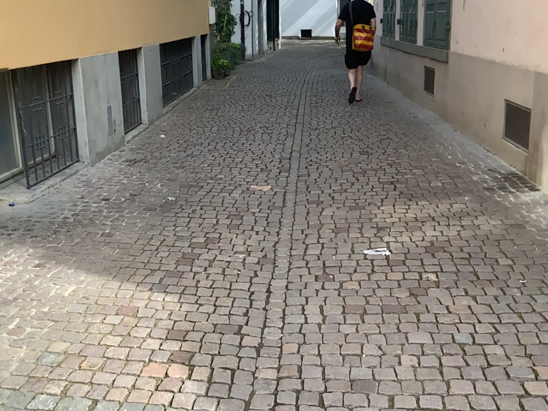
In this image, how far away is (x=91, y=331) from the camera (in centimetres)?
310

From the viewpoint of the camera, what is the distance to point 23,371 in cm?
273

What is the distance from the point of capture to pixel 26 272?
12.3 ft

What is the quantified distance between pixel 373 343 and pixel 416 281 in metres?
0.75

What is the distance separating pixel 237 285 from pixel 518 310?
146 cm

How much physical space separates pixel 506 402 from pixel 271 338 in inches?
41.6

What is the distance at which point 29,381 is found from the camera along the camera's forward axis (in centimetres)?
266

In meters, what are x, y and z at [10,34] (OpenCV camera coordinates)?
(-1.89, -1.23, 4.60)

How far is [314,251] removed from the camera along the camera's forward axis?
4.21 metres

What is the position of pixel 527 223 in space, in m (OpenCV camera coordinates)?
(1.72, 0.12, 4.55)

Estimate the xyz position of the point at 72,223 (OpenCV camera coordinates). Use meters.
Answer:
(-1.43, 0.13, 4.62)

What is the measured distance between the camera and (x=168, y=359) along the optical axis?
2890 mm

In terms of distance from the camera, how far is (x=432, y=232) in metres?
4.46

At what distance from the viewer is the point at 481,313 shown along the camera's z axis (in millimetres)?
3285

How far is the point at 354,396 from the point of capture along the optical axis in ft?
8.69
